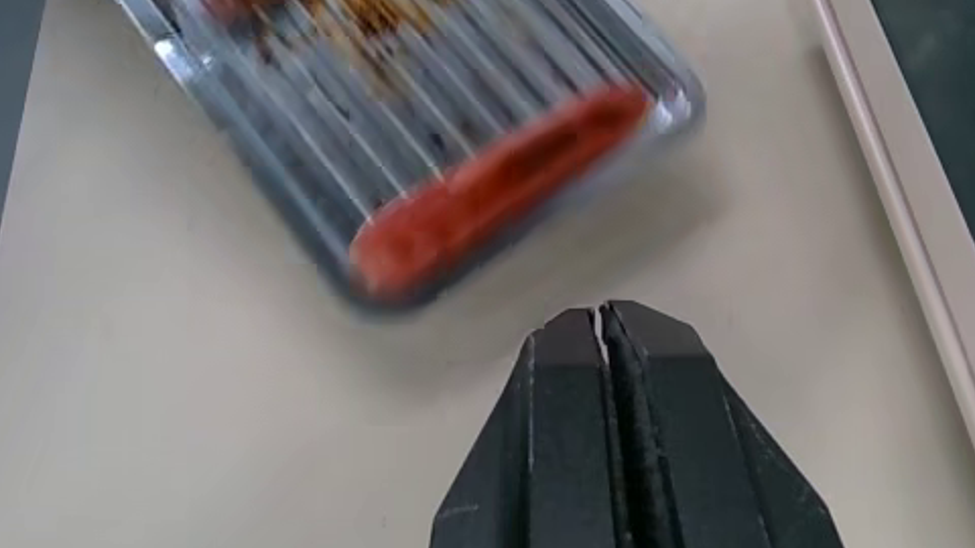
[request] Could a parallel gripper set to 1 centimetre close around the sausage @ (421,234)?
Options: Yes | No
[reply] No
[request] Longest visible extent of the sausage @ (421,234)?
Options: 10 centimetres | 3 centimetres | 7 centimetres | 5 centimetres
[reply] 10 centimetres
[request] Depth to the sausage @ (421,234), please.
Options: 21 centimetres | 39 centimetres
[reply] 21 centimetres
